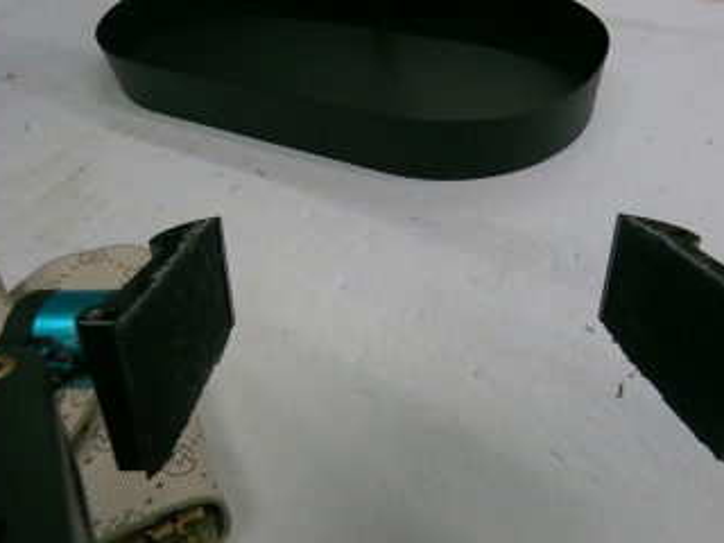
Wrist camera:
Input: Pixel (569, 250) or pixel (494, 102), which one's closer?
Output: pixel (569, 250)
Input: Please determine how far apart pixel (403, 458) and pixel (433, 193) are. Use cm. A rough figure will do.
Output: 11
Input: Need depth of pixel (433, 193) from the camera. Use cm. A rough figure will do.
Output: 21
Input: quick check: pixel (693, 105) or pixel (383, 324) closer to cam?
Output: pixel (383, 324)
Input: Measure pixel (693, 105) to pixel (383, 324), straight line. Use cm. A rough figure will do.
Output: 20
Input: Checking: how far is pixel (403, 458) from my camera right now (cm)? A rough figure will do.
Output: 14
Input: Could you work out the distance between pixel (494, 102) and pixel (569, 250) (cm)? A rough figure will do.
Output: 11
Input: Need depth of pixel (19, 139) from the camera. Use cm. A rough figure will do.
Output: 28
